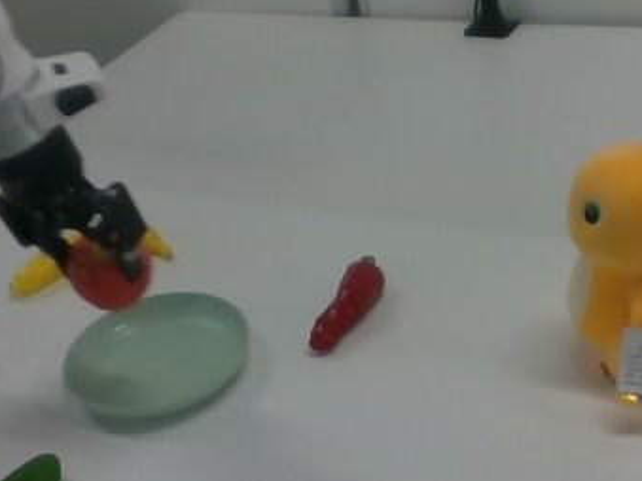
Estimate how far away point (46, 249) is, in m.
1.080
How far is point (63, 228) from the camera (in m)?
1.046
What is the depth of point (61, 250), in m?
1.092
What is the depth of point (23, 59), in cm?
93.8
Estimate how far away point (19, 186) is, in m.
0.978
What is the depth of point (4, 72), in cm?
91.8
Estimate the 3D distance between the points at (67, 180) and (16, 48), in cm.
12.1
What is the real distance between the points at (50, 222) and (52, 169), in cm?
8.3
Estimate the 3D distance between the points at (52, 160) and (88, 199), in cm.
5.1
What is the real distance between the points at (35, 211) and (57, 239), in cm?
6.6
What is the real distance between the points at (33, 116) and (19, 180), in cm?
6.3
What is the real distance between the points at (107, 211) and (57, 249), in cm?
11.4
